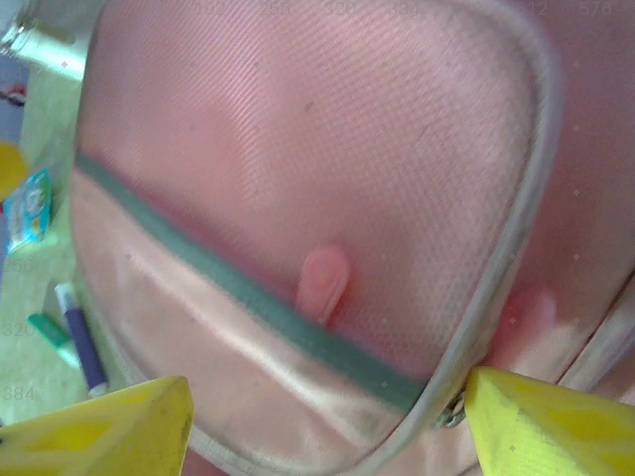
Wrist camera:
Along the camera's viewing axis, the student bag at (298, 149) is 4.7 inches out.
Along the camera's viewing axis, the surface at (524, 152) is 3.4 inches out.
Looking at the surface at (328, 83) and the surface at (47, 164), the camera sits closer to the surface at (328, 83).
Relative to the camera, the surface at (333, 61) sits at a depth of 4.5 inches.
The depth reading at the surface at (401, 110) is 4.1 inches.
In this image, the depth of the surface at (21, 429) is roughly 2.6 inches.
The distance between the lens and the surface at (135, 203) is 6.4 inches.
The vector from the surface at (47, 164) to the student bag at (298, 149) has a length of 19.9 inches.
